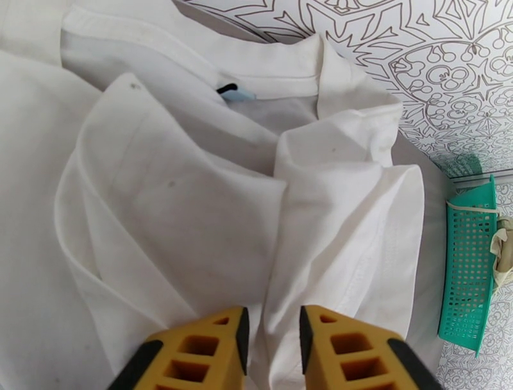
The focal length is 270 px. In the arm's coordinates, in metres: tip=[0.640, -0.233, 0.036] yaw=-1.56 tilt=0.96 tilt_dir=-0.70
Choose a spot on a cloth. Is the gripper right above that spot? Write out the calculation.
Cloth: at (161, 204)
Where the gripper would land: (270, 322)
Gap right in the picture ≈ -0.038 m
Gap up in the picture ≈ 0.041 m
Picture right, in the arm's axes = (cos(yaw), sin(yaw)) = (cos(-1.56), sin(-1.56)) = (0.011, -1.000)
Picture up, in the arm's axes = (-sin(yaw), cos(yaw)) = (1.000, 0.011)
Move = gap right × picture right + gap up × picture up = -0.038 × (0.011, -1.000) + 0.041 × (1.000, 0.011) = (0.041, 0.038) m
New position = tip + move = (0.640, -0.233) + (0.041, 0.038) = (0.681, -0.195) m
Distance to move = √(0.041² + 0.038²) = 0.056 m
Lined up (within 0.02 m)? 0.056 ≥ 0.02, so no
